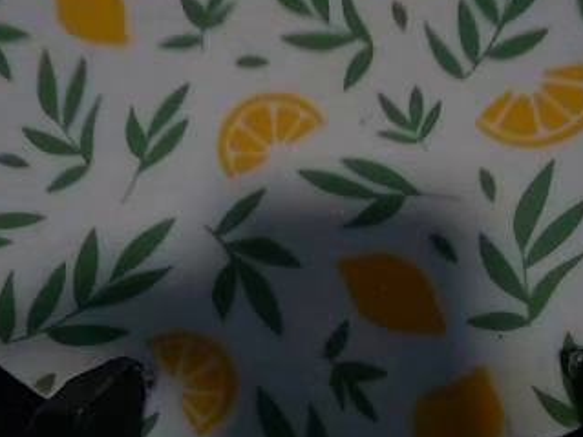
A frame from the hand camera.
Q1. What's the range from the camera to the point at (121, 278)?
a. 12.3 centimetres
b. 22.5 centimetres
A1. a.

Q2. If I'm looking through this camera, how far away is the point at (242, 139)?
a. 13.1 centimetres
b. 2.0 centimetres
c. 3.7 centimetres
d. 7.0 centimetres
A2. a.

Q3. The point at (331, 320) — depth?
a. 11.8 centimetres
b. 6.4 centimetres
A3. a.

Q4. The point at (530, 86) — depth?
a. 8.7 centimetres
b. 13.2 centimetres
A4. b.

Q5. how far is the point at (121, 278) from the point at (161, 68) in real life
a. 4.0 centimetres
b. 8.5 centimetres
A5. a.

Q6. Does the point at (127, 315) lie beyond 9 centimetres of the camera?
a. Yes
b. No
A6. a.

